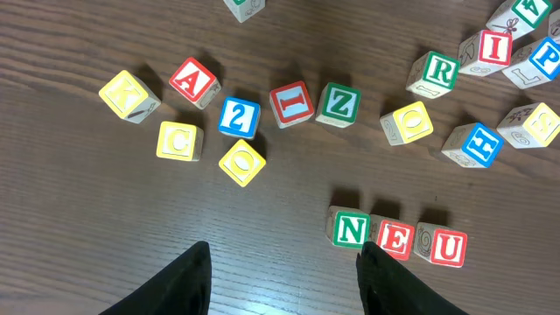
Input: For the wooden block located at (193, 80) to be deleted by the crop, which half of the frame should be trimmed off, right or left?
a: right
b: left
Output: b
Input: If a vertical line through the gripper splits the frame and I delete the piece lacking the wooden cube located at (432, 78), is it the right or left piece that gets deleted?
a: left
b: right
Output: a
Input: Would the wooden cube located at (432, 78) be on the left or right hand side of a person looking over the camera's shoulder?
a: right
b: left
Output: a
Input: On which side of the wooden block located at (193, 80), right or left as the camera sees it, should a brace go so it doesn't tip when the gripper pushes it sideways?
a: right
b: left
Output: b
